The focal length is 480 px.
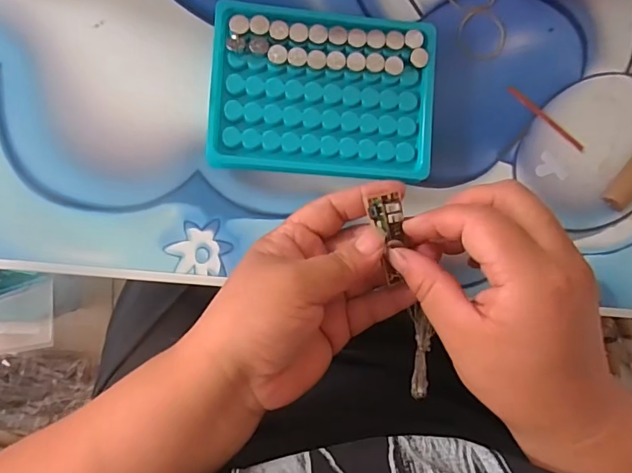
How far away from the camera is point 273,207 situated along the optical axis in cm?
28.8

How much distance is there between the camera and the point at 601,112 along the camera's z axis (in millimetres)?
332

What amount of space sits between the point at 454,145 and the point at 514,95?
0.182 feet

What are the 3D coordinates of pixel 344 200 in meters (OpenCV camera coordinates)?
(0.016, -0.020, 0.267)

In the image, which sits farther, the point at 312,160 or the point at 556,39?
the point at 556,39

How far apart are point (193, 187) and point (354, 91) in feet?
0.372

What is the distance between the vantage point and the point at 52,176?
0.888 feet

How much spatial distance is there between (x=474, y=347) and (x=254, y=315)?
0.102 m

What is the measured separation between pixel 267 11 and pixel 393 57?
0.079m

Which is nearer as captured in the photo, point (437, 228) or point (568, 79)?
point (437, 228)

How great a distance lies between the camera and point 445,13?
1.036 feet

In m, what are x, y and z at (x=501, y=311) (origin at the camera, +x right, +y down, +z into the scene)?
(0.080, 0.033, 0.211)

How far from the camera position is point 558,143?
1.071 ft

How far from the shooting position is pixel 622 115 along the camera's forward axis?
0.335 m

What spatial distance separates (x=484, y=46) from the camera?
318 millimetres

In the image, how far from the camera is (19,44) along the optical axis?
27.0 centimetres

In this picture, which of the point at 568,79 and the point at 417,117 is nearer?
the point at 417,117

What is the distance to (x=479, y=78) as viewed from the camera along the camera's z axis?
1.041 feet

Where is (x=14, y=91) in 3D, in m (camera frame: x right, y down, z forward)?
(-0.176, -0.085, 0.269)

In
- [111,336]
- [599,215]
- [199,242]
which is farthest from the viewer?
[111,336]

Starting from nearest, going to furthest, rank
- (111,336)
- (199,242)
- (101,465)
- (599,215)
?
1. (101,465)
2. (199,242)
3. (599,215)
4. (111,336)

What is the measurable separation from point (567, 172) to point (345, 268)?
0.595ft

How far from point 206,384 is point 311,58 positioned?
0.622ft
